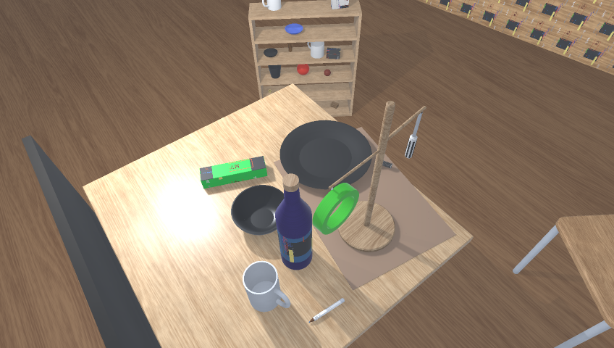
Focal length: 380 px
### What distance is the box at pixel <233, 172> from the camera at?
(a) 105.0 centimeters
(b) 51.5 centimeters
(a) 105.0 centimeters

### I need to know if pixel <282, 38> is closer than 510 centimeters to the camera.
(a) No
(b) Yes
(b) Yes

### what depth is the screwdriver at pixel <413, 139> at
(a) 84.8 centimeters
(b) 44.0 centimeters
(a) 84.8 centimeters

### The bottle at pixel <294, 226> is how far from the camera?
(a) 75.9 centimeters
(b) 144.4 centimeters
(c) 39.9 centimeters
(a) 75.9 centimeters

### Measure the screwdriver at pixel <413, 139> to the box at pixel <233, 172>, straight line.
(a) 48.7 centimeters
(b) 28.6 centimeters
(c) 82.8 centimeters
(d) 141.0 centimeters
(a) 48.7 centimeters

